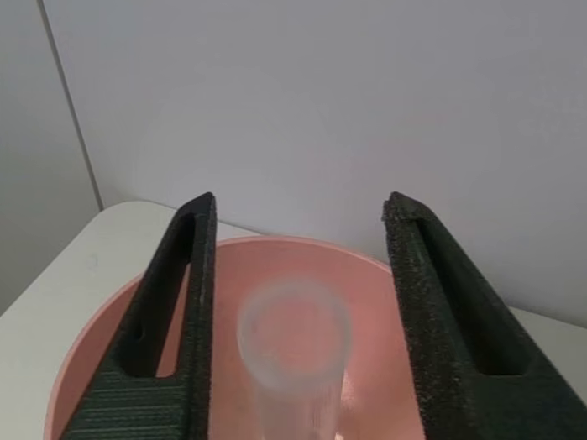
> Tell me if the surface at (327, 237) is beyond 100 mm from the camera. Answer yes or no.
yes
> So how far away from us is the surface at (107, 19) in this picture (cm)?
27.2 cm
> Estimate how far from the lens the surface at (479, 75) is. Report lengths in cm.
23.2 cm
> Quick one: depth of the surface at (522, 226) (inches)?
10.9 in
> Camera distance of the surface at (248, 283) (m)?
0.249 m
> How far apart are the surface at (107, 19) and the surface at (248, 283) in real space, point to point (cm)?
15.3 cm
